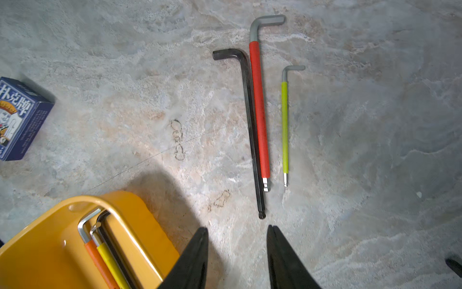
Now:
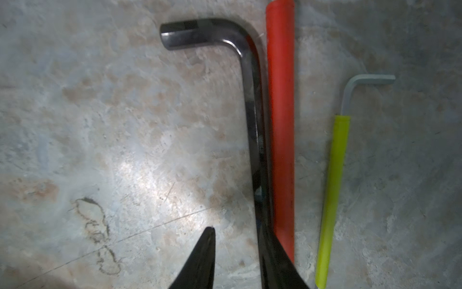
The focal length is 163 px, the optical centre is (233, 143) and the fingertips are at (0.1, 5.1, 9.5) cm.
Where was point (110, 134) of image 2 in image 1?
[189, 92]
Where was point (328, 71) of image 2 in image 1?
[276, 66]
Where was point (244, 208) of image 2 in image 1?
[243, 127]
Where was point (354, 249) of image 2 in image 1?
[303, 154]
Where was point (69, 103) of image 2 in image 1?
[176, 80]
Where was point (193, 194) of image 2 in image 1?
[220, 119]
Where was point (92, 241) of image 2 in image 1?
[174, 141]
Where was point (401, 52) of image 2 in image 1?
[307, 58]
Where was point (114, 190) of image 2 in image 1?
[187, 116]
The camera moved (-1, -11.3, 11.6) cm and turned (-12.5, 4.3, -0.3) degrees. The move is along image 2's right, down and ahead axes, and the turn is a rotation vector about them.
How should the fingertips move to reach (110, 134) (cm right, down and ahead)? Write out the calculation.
Same point in image 1: (189, 92)
Lens distortion: small, but non-square pixels can throw off triangulation
Estimated depth ≈ 9.2 cm
Right of the camera = (x − centre x) × depth ÷ focal length = (110 − 233) × 9.2 ÷ 163 = -6.9 cm
Down from the camera = (y − centre y) × depth ÷ focal length = (134 − 143) × 9.2 ÷ 163 = -0.5 cm
Offset = (right, down, depth) − fingertips = (-6.9, -0.5, 9.2) − (0.1, 5.1, 9.5) = (-7.0, -5.6, -0.3) cm
Between the fingers? no
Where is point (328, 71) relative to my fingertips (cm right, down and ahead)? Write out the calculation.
Same point in image 1: (276, 66)
Lens distortion: small
Without the rotation = (276, 66) rotated by (12.5, -4.3, 0.3) degrees = (269, 19)
Shift in x = 269 − 328 = -59 px
Pixels from centre = 269 − 233 = 36 px
Depth = (focal length × move right − pixels from centre × move ahead) ÷ shift = (163 × (-1) − 36 × 11.6) ÷ (-59) = (-163 − 417.6) ÷ (-59) = -580.6 ÷ (-59) = 9.8 cm
Right of the camera ≈ 5.8 cm
Down from the camera ≈ -4.1 cm
Offset = (right, down, depth) − fingertips = (5.8, -4.1, 9.8) − (0.1, 5.1, 9.5) = (5.7, -9.2, 0.3) cm
Between the fingers? no
